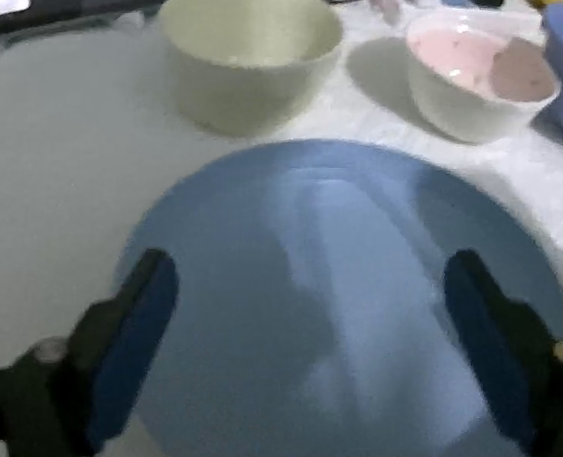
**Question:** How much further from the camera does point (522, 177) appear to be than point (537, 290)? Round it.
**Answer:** 0.10 metres

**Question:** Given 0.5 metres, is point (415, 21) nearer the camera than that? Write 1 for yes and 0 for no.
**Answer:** 1

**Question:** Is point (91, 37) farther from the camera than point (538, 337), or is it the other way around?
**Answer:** point (91, 37)

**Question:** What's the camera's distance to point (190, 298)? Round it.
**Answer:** 0.20 metres

